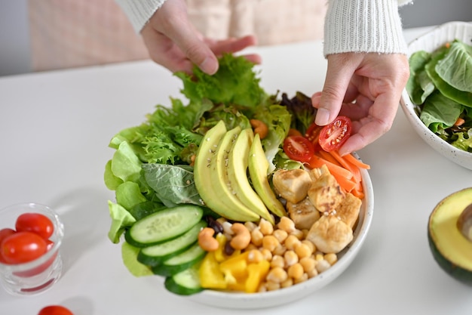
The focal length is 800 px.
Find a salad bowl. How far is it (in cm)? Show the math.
Pixel: (304, 285)
Edge pixels: (216, 307), (371, 222)
Apparent size = √((371 − 216)² + (307 − 222)²) = 177 px
Real size ≈ 15.0 cm
Distance from the camera = focal length × real size ÷ apparent size = 800 × 15.0 ÷ 177 = 67.8 cm
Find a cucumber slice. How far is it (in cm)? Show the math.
Pixel: (163, 225)
Edge pixels: (126, 239), (202, 210)
Apparent size = √((202 − 126)² + (239 − 210)²) = 81 px
Real size ≈ 7.2 cm
Distance from the camera = focal length × real size ÷ apparent size = 800 × 7.2 ÷ 81 = 71.1 cm
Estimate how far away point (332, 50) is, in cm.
77.6
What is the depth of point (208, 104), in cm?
85.8
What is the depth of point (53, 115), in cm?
92.8
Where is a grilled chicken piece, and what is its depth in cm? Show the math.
Pixel: (325, 190)
Edge pixels: (319, 168), (330, 211)
Apparent size = √((330 − 319)² + (211 − 168)²) = 44 px
Real size ≈ 4.0 cm
Distance from the camera = focal length × real size ÷ apparent size = 800 × 4.0 ÷ 44 = 72.7 cm
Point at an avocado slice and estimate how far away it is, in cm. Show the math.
Pixel: (207, 180)
Edge pixels: (205, 134), (226, 217)
Apparent size = √((226 − 205)² + (217 − 134)²) = 86 px
Real size ≈ 8.1 cm
Distance from the camera = focal length × real size ÷ apparent size = 800 × 8.1 ÷ 86 = 75.3 cm
